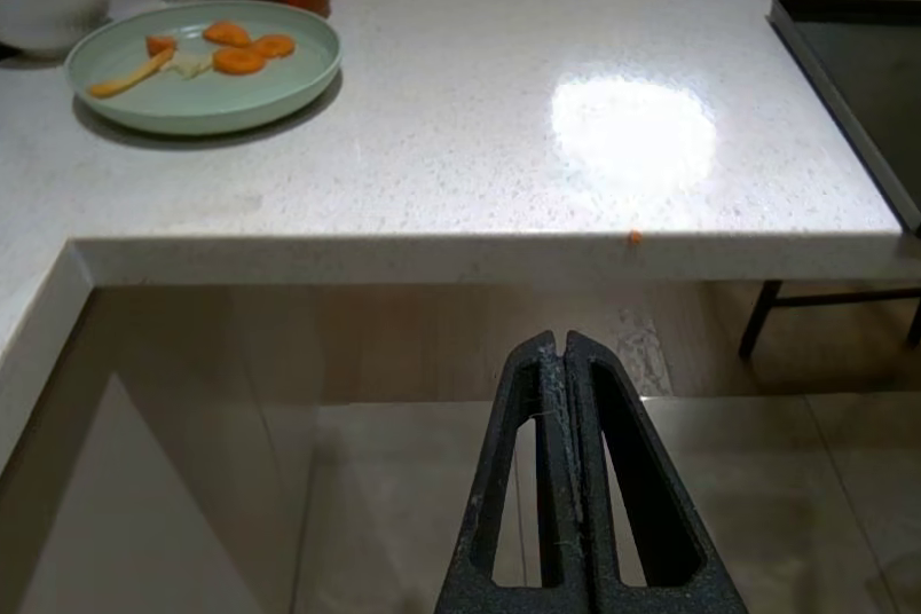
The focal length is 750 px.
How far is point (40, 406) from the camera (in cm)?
44.2
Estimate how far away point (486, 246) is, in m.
0.47
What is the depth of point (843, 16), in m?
0.70
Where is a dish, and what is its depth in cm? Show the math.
Location: (213, 104)
Endpoints: (73, 89), (339, 47)
Size in the image = sqrt((339 - 73)**2 + (89 - 47)**2) = 269 px
Physical size ~ 19.8 cm
Depth = focal length * physical size / size in the image = 750 * 19.8 / 269 = 55.2 cm
